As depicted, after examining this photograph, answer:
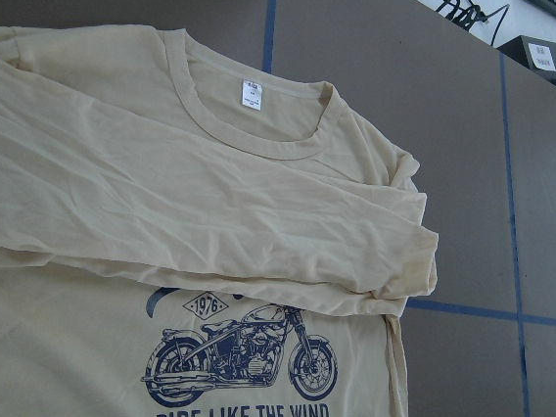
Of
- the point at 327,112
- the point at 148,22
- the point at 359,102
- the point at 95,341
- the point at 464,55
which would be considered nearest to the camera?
the point at 95,341

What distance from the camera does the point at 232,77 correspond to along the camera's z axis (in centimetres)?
42.7

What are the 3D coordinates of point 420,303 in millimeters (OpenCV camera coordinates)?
(156, 105, 495)

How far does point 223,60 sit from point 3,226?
235 millimetres

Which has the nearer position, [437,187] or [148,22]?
[148,22]

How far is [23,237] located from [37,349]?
7.5 cm

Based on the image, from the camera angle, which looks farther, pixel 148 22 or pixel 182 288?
pixel 148 22

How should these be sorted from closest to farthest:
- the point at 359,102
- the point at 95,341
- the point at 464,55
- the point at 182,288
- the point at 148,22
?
the point at 95,341
the point at 182,288
the point at 148,22
the point at 359,102
the point at 464,55

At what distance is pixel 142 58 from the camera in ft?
1.25

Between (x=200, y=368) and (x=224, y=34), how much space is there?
0.982 feet

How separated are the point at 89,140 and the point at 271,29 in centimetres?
22.4

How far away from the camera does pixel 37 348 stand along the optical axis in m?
0.30

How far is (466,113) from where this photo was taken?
620 mm

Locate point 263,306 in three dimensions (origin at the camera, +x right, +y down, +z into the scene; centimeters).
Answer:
(-1.2, 8.5, 39.2)

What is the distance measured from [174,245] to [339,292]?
162 millimetres

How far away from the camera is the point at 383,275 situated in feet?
1.47

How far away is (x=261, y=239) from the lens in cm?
39.7

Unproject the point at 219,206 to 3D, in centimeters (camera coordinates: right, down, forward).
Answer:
(-4.9, -0.2, 38.8)

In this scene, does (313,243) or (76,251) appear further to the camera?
(313,243)

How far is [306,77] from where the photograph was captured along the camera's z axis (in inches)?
18.84

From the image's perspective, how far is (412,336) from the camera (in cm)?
47.9

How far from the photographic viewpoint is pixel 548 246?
0.66 metres

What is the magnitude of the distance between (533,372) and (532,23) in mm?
789
